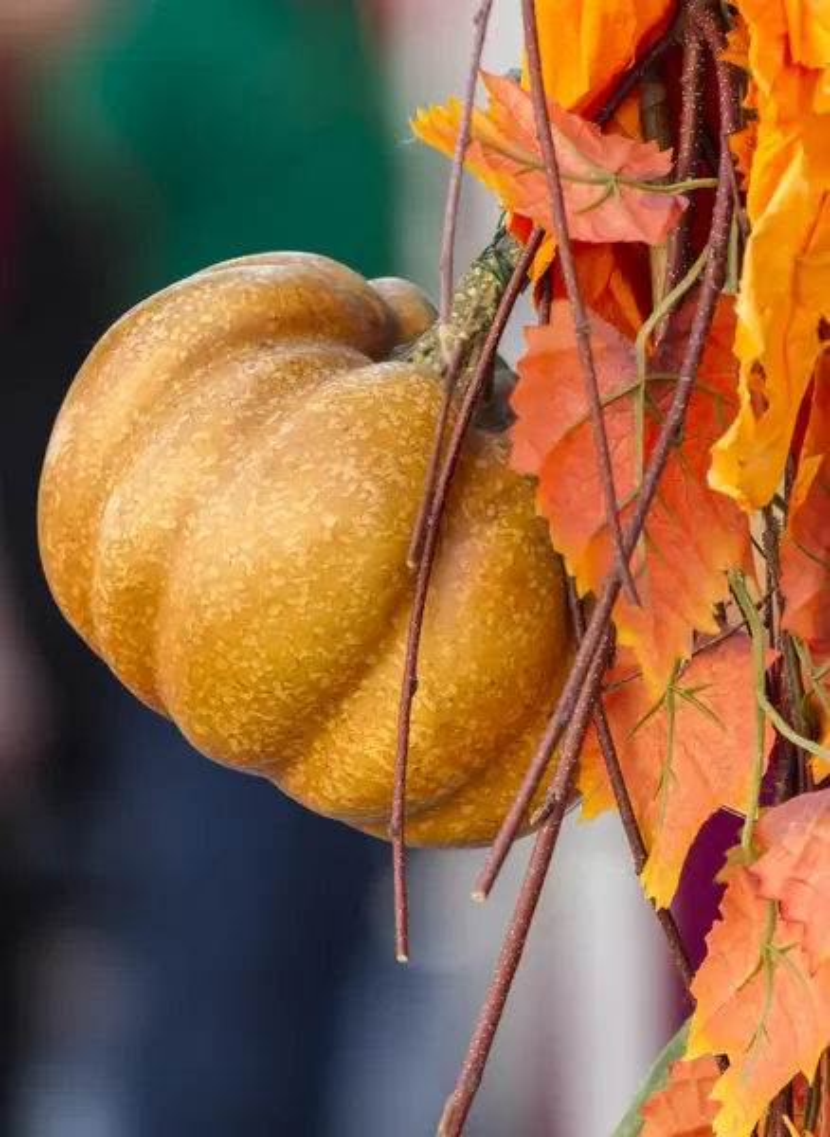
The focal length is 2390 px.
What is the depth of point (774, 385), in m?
0.516
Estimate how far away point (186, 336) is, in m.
0.689
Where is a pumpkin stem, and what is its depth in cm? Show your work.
Position in the image: (469, 311)
Opposite edges: (436, 370), (512, 237)
Size in pixels = sqrt((512 - 436)^2 + (370 - 237)^2) = 153 px
True size ≈ 4.2 cm
Distance from the camera = focal length * true size / size in pixels = 2390 * 4.2 / 153 = 65.6 cm
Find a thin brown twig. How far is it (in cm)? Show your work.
Position in the image: (631, 531)
Opposite edges: (489, 889), (728, 156)
Size in pixels = sqrt((728 - 489)^2 + (889 - 156)^2) = 771 px
True size ≈ 17.0 cm
Distance from the camera = focal length * true size / size in pixels = 2390 * 17.0 / 771 = 52.7 cm
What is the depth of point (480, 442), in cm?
64.7
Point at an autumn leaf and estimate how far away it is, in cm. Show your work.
Position in the image: (681, 497)
Opposite edges: (563, 304), (688, 652)
Size in pixels = sqrt((688 - 563)^2 + (652 - 304)^2) = 370 px
True size ≈ 8.6 cm
Distance from the camera = focal length * true size / size in pixels = 2390 * 8.6 / 370 = 55.6 cm
